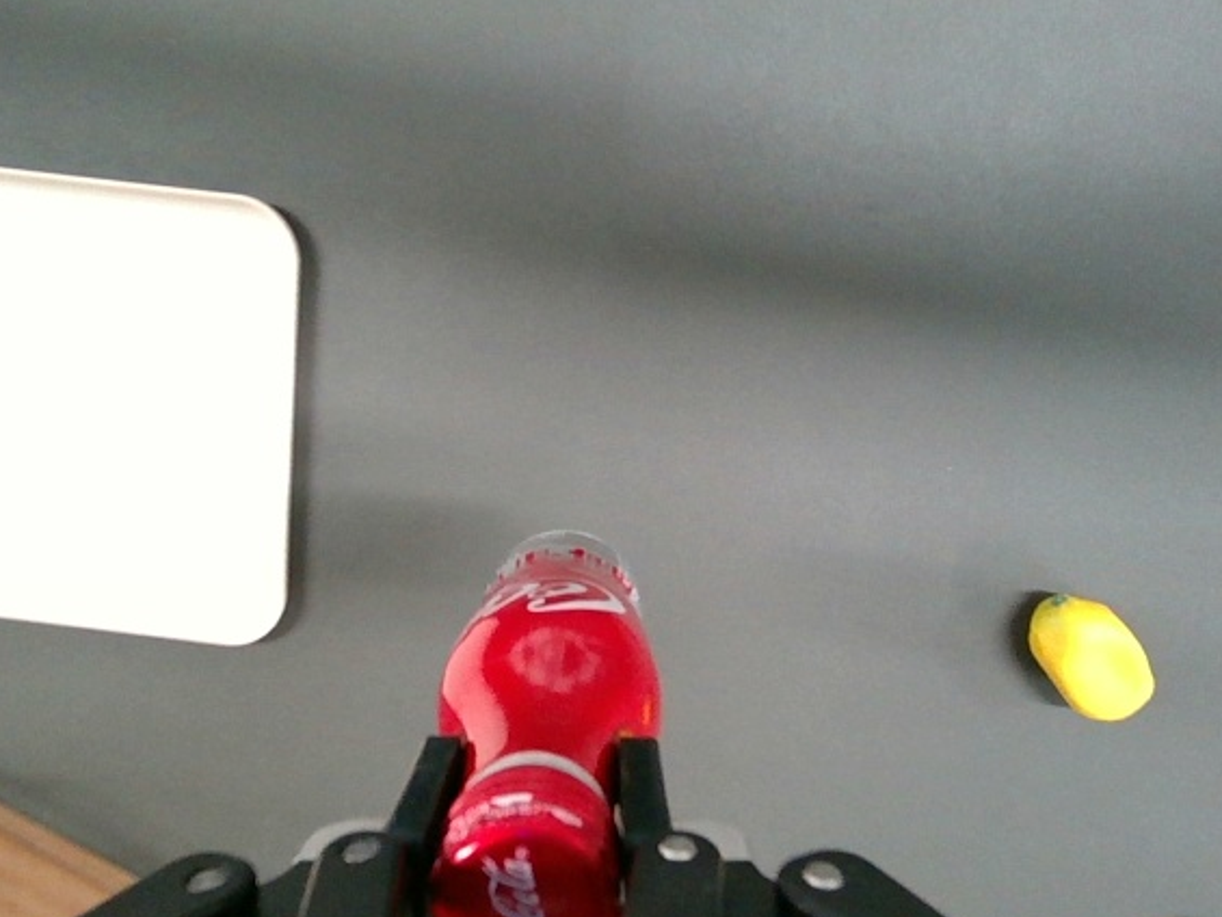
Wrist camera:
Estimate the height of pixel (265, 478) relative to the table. It's 0.000 metres up.
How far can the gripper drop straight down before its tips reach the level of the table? I'd estimate 0.343 metres.
